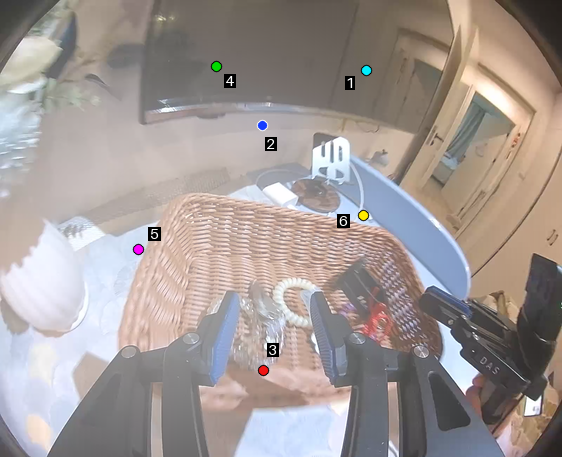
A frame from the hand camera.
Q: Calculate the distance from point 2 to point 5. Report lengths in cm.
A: 27.3 centimetres
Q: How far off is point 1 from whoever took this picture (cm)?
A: 22.2 centimetres
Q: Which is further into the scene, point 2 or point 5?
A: point 2
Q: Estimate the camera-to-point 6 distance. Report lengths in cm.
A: 40.1 centimetres
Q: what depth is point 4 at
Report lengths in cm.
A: 11.8 centimetres
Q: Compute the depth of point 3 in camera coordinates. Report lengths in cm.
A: 15.8 centimetres
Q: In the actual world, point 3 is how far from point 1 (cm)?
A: 38.6 centimetres
